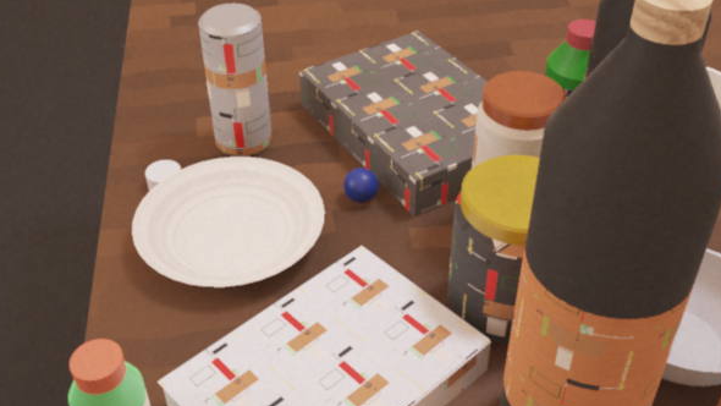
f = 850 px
Estimate the distance between the camera and the plate at (227, 221). Give it in inches.
28.0 in
Please tell me the depth of the surface at (384, 119) as seen from the camera. Give it in inches.
29.8 in
Please give distance of the plate at (227, 221) from the surface at (390, 287). Give it in inches.
6.7 in
Give me the range from the camera to the surface at (561, 50). Give it in inches.
29.2 in
How far back from the lens is the surface at (719, 192), in inches?
15.4 in
The surface at (429, 213) and the surface at (390, 287): which is further from the camera?
the surface at (429, 213)
